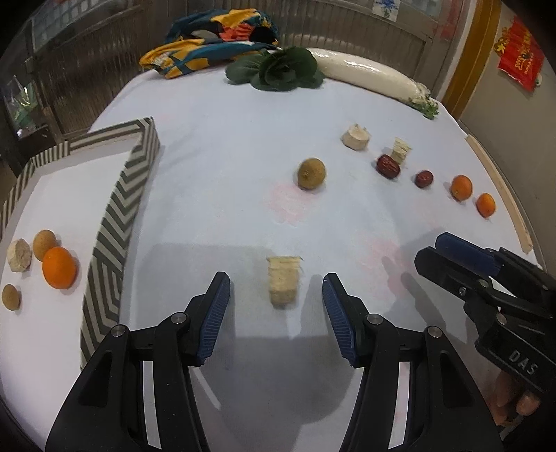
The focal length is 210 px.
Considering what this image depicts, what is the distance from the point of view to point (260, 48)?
339mm

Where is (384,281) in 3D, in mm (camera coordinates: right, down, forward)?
(78, 39, 137)

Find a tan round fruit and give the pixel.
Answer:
[44,239]

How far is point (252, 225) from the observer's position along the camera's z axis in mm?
151

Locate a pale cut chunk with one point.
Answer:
(19,255)

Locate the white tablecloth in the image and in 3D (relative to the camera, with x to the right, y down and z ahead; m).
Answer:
(226,138), at (-0.050, -0.091, 0.204)

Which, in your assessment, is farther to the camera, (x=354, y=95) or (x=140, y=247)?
(x=354, y=95)

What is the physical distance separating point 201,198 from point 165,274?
2.59 inches

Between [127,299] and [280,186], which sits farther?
[280,186]

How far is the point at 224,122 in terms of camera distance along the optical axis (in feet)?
0.731

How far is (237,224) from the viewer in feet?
0.493

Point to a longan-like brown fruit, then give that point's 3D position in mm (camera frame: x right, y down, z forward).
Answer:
(311, 173), at (28, -41, 161)

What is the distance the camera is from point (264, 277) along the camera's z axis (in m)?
0.131

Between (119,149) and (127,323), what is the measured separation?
0.594 ft

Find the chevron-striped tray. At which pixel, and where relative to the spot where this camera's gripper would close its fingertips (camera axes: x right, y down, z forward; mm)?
(115, 222), offset (-103, -38, -20)

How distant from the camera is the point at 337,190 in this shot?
0.179 metres

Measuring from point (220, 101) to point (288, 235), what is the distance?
22.3 cm

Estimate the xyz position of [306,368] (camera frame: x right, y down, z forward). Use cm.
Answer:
(1.8, 8.1, 10.3)

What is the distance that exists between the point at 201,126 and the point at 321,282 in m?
0.205

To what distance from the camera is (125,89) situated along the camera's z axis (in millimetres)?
308

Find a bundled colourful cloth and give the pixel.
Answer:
(212, 38)

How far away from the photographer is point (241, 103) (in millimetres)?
252

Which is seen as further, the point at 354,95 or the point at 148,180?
the point at 354,95
